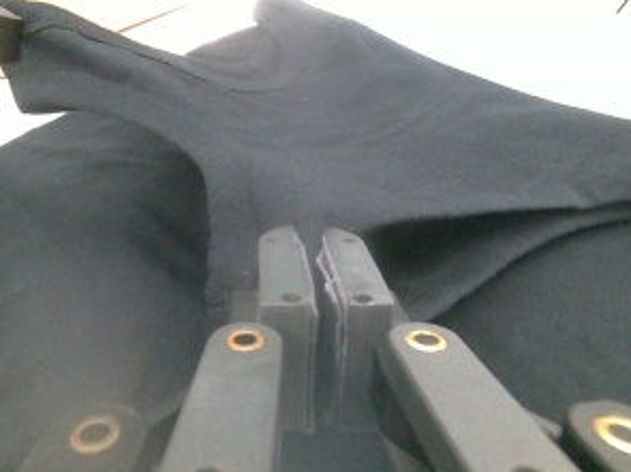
How far does the camera sit from the surface at (x=343, y=154) (cm)? 26.9
Could you estimate how far the surface at (x=375, y=293) is from the camera (cm)? 8.2
Who is nearer to the camera, the surface at (x=240, y=349) or the surface at (x=371, y=159)? surface at (x=240, y=349)
Distance, the surface at (x=240, y=349) to the surface at (x=445, y=50) (cm)? 35.9
Would you say the surface at (x=445, y=50) lies more than 76 cm from where the camera is? nope
Distance of the surface at (x=599, y=263) from the lens (cm)? 23.0
How far into the scene is the surface at (x=602, y=385), counting from the camera (cm)? 19.2
If you stretched a string from the surface at (x=602, y=385) straight to the surface at (x=371, y=159), how long would it be (cm)? 14.9
